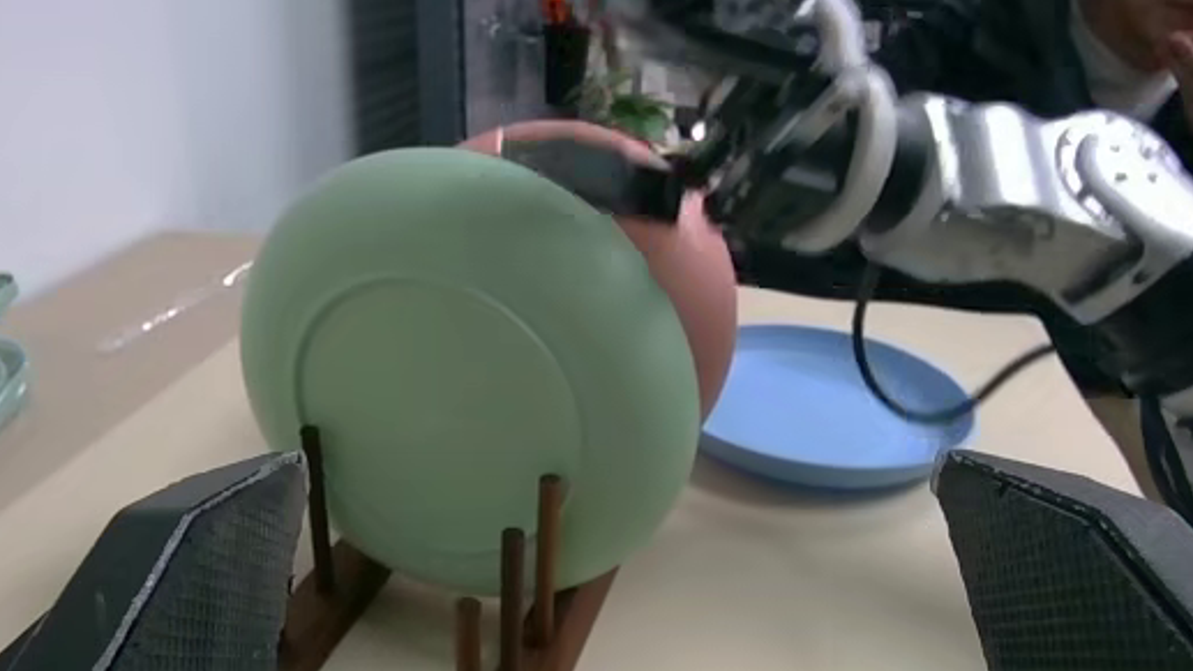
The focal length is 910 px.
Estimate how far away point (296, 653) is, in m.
0.35
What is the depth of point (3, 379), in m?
0.54
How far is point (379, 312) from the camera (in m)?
0.31
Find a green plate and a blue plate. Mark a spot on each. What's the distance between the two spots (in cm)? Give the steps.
Green plate: at (474, 335), depth ≈ 30.6 cm
Blue plate: at (785, 365), depth ≈ 62.0 cm
Difference across the image ≈ 19.0 cm
Depth difference = 62.0 − 30.6 = 31.4 cm
Distance = √(difference across the image² + depth difference²) = √(19.0² + 31.4²) = 36.7 cm
